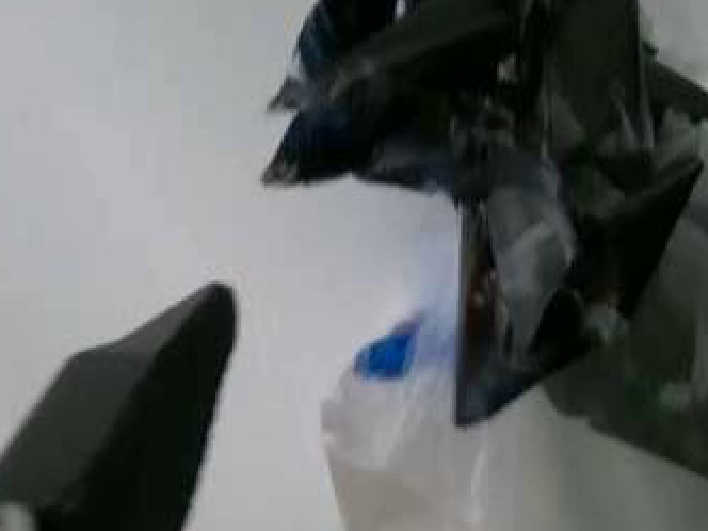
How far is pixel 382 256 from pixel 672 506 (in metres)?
0.106

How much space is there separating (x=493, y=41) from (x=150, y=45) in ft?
0.527

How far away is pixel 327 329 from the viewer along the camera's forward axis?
25.3cm

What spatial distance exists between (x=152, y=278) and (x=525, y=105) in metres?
0.201

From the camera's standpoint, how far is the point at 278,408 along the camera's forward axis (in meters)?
0.280

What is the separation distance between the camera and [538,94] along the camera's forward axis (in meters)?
0.126

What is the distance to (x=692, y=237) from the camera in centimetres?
15.5

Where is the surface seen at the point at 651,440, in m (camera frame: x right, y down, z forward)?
(0.076, 0.033, 0.169)

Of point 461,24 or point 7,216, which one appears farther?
point 7,216

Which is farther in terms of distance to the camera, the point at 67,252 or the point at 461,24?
the point at 67,252

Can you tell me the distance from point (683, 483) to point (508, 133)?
0.303 ft

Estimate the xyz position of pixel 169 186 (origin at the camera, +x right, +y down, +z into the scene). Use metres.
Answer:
(-0.069, -0.022, 0.267)

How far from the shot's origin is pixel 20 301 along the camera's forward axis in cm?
34.0

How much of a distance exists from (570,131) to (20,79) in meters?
0.238

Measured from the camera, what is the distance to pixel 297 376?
0.269m

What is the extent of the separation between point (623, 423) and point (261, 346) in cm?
14.7

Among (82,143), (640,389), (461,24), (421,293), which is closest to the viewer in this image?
(461,24)

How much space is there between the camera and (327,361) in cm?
25.8

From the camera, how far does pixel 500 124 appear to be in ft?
0.413

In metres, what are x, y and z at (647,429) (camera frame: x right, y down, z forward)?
(0.075, 0.031, 0.169)

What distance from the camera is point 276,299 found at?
0.855 ft

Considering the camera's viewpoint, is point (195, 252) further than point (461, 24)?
Yes

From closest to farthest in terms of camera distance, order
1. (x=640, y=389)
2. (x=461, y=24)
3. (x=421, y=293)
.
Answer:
(x=461, y=24) → (x=640, y=389) → (x=421, y=293)
